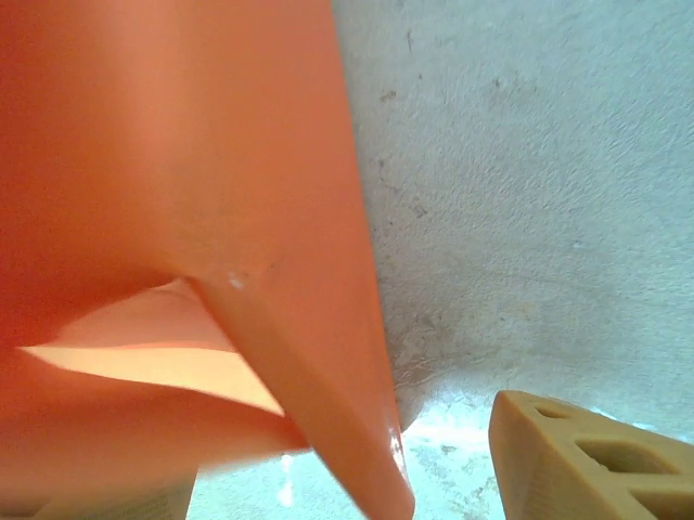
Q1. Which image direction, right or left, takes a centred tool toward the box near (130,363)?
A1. Left

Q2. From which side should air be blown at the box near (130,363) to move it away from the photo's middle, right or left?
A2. Right

